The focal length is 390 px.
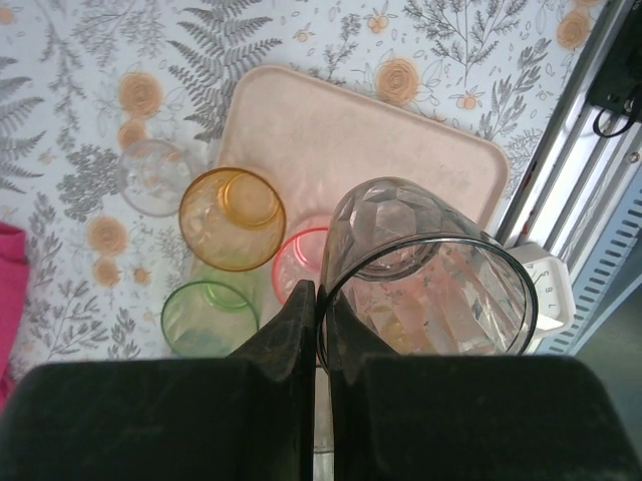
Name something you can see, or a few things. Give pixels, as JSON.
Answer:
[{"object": "green glass", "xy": [209, 319]}, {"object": "smoky grey glass", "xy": [431, 291]}, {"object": "clear glass", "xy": [155, 175]}, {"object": "pink glass", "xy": [299, 263]}, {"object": "amber glass", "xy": [233, 219]}]

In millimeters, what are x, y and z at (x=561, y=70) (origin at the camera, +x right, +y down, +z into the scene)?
(222, -155, 353)

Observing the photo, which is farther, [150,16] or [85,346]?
[85,346]

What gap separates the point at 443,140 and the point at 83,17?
0.342 meters

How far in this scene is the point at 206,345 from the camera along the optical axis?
34.9 cm

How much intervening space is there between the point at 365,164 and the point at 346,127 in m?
0.039

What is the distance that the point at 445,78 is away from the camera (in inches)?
14.02

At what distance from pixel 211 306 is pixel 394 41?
0.282 m

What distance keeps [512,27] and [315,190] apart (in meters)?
0.227

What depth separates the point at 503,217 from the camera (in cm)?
39.6

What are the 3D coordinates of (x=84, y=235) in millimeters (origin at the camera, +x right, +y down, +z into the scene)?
(-242, -6, 405)

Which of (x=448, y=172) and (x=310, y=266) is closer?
(x=448, y=172)

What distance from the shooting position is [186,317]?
0.337 metres

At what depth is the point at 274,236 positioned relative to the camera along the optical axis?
1.035 ft

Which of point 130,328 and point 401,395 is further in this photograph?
point 130,328

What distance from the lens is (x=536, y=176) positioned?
1.258 ft

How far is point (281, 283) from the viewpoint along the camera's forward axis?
0.415 m

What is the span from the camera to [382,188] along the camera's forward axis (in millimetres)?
183
